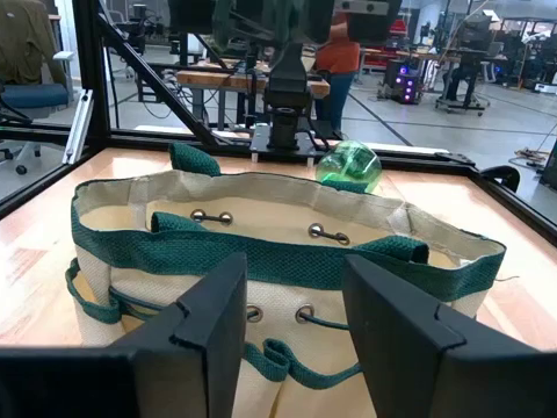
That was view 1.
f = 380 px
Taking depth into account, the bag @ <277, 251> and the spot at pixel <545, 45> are 573 centimetres apart.
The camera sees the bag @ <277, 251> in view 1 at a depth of 17 centimetres.
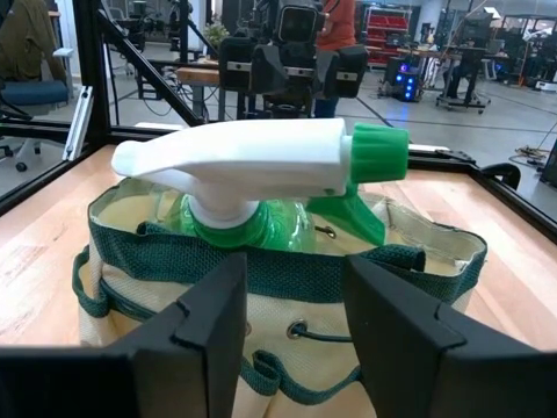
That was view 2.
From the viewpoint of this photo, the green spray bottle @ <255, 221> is 16 centimetres away.
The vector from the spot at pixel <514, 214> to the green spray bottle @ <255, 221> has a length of 56 centimetres.
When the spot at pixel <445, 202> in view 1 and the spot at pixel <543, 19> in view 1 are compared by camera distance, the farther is the spot at pixel <543, 19> in view 1.
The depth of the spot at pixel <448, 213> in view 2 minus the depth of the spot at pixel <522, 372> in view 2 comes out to 52 centimetres.
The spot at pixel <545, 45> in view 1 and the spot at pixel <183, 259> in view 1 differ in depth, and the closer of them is the spot at pixel <183, 259> in view 1.
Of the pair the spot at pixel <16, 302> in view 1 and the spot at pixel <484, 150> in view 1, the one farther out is the spot at pixel <484, 150> in view 1.
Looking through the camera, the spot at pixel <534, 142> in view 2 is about 380 centimetres away.
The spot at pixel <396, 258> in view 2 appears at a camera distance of 17 centimetres.
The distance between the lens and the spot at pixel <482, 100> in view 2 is 504 centimetres.
